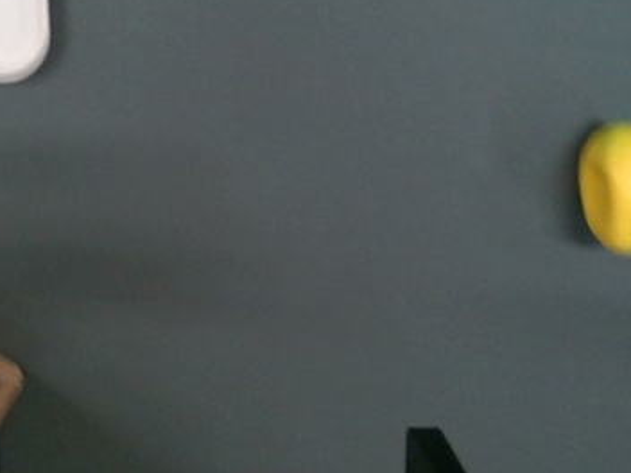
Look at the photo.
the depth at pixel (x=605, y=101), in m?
The camera is 0.476 meters from pixel (x=605, y=101).

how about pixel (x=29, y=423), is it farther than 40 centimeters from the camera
Yes.

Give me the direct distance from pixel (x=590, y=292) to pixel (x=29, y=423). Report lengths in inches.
I get 17.6 inches.

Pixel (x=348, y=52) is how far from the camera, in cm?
About 45.5 centimeters.

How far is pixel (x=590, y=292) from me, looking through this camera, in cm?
The depth is 52.8 centimeters.

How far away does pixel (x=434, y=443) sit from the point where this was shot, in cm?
About 13.2 centimeters from the camera.

